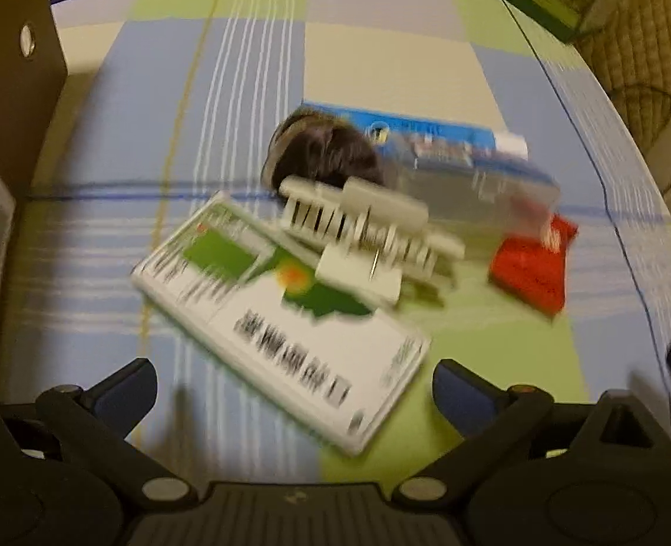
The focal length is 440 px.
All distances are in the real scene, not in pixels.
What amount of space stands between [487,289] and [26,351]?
0.769 feet

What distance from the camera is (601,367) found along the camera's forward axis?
0.22 metres

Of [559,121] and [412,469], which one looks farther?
[559,121]

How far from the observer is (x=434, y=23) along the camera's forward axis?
34.2cm

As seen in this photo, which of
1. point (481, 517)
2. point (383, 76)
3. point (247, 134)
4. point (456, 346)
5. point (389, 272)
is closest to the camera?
point (481, 517)

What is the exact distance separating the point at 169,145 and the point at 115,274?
0.276 ft

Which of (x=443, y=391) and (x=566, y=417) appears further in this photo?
(x=443, y=391)

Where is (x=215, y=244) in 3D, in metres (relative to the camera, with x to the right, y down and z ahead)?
(-0.050, -0.012, 0.179)

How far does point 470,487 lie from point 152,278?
0.484 ft

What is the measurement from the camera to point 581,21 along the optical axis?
1.149ft

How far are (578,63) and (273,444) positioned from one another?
448 millimetres

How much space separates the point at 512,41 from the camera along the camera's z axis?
0.36 metres

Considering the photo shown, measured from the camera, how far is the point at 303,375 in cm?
16.3

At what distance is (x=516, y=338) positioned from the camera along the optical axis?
8.53 inches

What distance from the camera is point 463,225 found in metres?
0.20

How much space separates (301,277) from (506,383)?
0.12m

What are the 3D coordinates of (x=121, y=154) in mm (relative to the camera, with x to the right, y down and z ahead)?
(-121, -68, 223)

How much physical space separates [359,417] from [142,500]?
0.11 metres

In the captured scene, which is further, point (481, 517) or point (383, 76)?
point (383, 76)

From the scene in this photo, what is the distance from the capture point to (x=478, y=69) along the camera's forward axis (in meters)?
0.32

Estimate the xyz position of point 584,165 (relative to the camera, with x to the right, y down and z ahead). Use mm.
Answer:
(193, -80, 292)

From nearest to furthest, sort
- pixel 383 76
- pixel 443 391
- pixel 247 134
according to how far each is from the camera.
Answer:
1. pixel 443 391
2. pixel 247 134
3. pixel 383 76

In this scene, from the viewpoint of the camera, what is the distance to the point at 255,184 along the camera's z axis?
0.23 m
